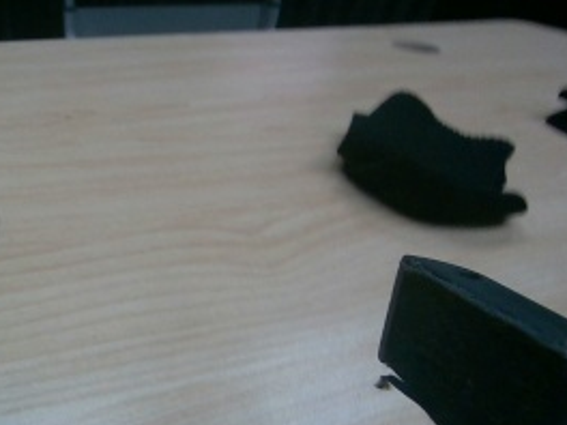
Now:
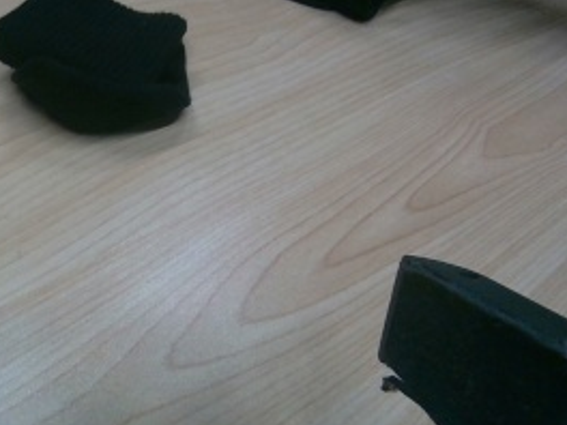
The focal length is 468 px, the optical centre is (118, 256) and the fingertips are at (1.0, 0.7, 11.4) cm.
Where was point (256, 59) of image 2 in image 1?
[565, 188]
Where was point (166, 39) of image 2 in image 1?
[498, 159]
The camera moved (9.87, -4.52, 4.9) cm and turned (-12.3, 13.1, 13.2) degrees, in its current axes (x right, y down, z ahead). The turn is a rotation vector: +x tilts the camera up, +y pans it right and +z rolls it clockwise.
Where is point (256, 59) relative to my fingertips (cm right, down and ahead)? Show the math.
Same point in image 1: (565, 188)
Lens distortion: small
Without the rotation = (565, 188) rotated by (12.3, -13.1, -13.2) degrees = (384, 20)
Parallax in x = 384 - 256 = 128 px
Pixels from centre = 384 - 118 = 266 px
Depth = (focal length * move right - pixels from centre * move ahead) / parallax = (468 * 9.87 - 266 * 4.9) / 128 = (4619.16 - 1303.4) / 128 = 3315.76 / 128 = 25.9 cm
Right of the camera = (x - centre x) * depth / focal length = (256 - 118) * 25.9 / 468 = 7.6 cm
Down from the camera = (y - centre y) * depth / focal length = (59 - 256) * 25.9 / 468 = -10.9 cm
Offset = (right, down, depth) - fingertips = (7.6, -10.9, 25.9) - (1.0, 0.7, 11.4) = (6.6, -11.6, 14.5) cm
Would the fingertips close on that exact spot? no
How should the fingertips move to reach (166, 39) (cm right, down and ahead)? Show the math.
Same point in image 1: (498, 159)
Lens distortion: small
Without the rotation = (498, 159) rotated by (12.3, -13.1, -13.2) degrees = (330, 0)
Parallax in x = 330 - 166 = 164 px
Pixels from centre = 330 - 118 = 212 px
Depth = (focal length * move right - pixels from centre * move ahead) / parallax = (468 * 9.87 - 212 * 4.9) / 164 = (4619.16 - 1038.8) / 164 = 3580.36 / 164 = 21.8 cm
Right of the camera = (x - centre x) * depth / focal length = (166 - 118) * 21.8 / 468 = 2.2 cm
Down from the camera = (y - centre y) * depth / focal length = (39 - 256) * 21.8 / 468 = -10.1 cm
Offset = (right, down, depth) - fingertips = (2.2, -10.1, 21.8) - (1.0, 0.7, 11.4) = (1.2, -10.8, 10.4) cm
Would the fingertips close on that exact spot? no
